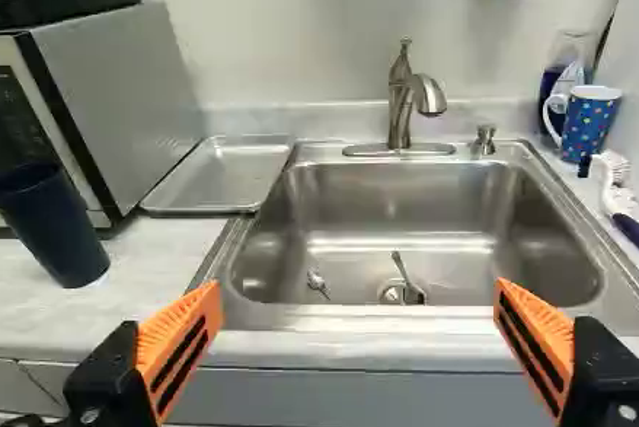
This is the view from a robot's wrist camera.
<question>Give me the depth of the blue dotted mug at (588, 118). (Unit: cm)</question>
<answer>65.9 centimetres</answer>
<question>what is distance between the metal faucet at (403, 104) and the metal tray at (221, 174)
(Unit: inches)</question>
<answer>16.3 inches</answer>
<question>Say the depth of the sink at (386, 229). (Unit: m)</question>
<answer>0.846 metres</answer>
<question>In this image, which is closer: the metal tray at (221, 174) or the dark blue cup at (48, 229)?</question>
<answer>the dark blue cup</answer>
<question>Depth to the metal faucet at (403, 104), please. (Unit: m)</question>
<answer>0.701 metres</answer>
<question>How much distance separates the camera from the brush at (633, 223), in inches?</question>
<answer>20.4 inches</answer>
